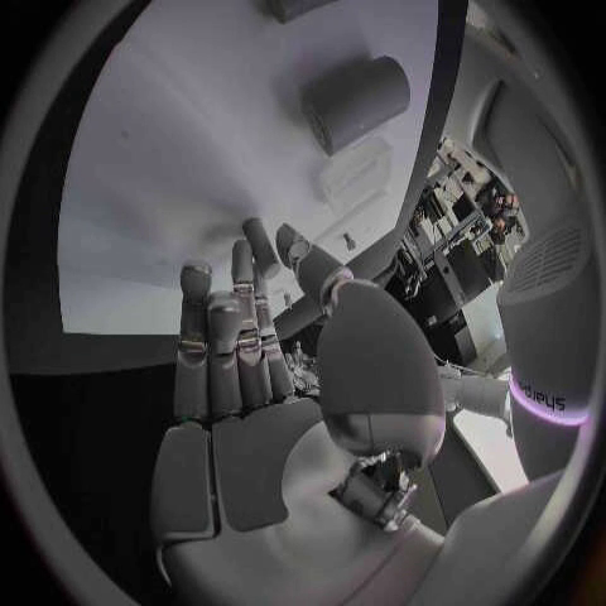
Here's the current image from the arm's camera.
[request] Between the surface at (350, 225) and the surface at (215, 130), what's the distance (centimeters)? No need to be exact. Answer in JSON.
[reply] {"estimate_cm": 18}
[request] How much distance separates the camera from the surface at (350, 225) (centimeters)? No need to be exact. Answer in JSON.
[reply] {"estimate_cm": 21}
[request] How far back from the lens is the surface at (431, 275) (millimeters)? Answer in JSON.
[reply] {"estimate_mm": 1015}
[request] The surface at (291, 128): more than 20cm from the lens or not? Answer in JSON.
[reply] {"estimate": false}
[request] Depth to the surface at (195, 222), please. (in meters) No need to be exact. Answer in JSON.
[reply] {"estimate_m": 0.10}
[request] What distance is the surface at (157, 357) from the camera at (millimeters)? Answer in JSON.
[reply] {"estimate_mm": 251}
